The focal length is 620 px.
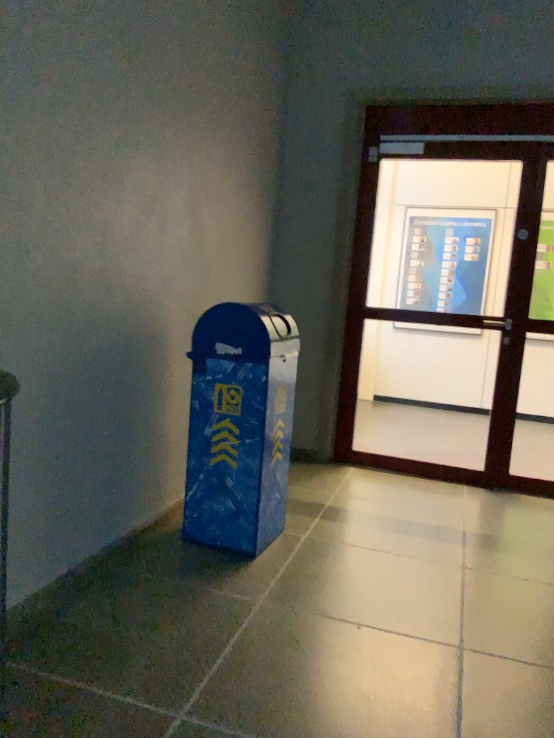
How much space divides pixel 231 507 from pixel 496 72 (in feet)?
9.90

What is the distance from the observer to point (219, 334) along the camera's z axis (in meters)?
2.63

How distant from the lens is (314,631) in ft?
6.91

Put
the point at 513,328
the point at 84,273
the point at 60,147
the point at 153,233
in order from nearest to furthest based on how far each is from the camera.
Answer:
the point at 60,147, the point at 84,273, the point at 153,233, the point at 513,328

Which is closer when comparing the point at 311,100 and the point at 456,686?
the point at 456,686

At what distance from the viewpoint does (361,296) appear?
416 cm

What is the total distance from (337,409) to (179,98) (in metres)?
2.28

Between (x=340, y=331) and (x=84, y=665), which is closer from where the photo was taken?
(x=84, y=665)

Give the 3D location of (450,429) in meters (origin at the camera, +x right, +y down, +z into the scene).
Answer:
(1.18, 0.46, 4.17)

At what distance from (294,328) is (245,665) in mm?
1479

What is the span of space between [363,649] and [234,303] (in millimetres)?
2009

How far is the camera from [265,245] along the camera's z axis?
13.2 feet

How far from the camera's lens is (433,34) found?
3.83 meters

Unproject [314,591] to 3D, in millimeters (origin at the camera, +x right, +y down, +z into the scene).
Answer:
(150, 893, 2395)

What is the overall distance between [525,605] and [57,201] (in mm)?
2271

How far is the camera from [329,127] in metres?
4.06

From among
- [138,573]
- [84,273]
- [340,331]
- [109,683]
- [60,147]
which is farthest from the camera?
[340,331]

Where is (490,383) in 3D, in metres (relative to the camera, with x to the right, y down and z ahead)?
(1.38, 0.14, 3.96)

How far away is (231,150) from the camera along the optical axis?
3.32 m

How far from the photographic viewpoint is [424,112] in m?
3.90

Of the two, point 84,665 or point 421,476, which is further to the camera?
point 421,476

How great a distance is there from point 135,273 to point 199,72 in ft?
3.50

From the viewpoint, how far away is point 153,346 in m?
2.75
